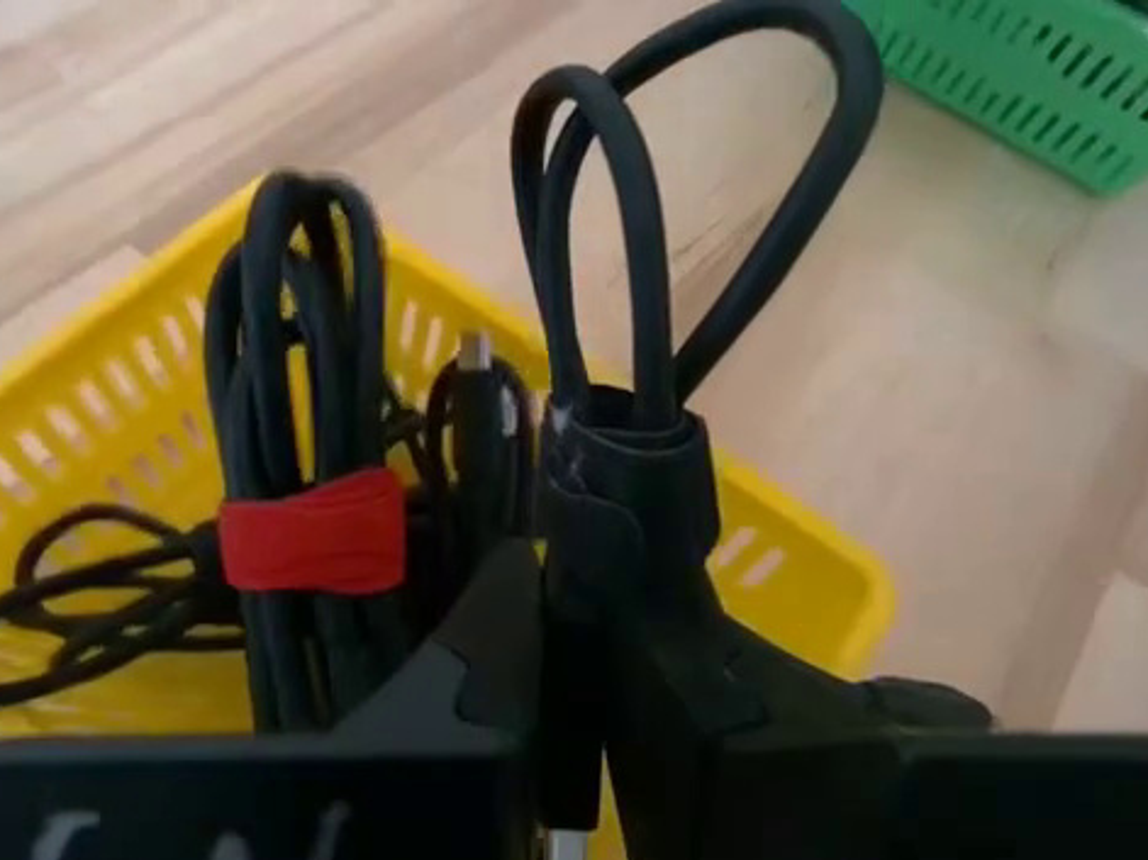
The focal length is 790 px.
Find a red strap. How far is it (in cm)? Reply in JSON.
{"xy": [308, 529], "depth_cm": 11.8}
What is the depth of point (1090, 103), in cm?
26.6
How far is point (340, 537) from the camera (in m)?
0.12
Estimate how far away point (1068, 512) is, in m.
0.22
